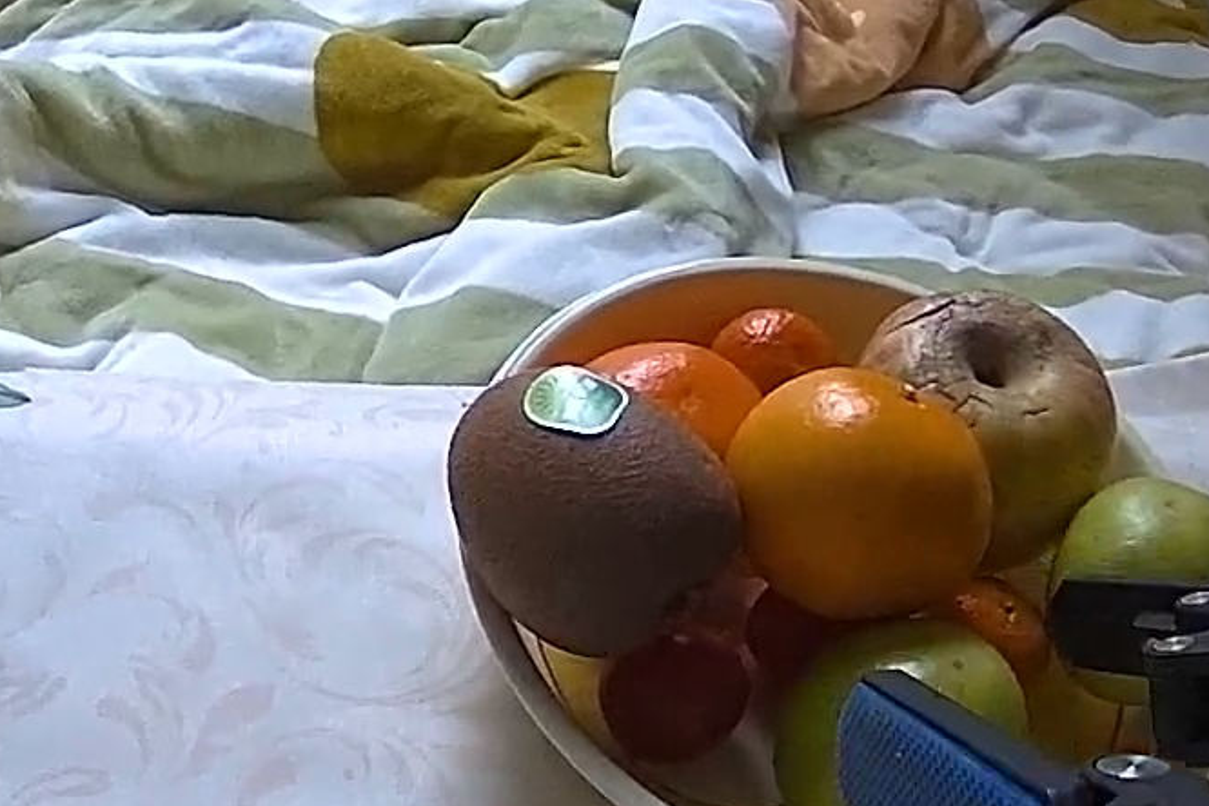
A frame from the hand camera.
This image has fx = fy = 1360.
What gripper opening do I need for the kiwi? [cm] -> 6
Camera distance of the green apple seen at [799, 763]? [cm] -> 26
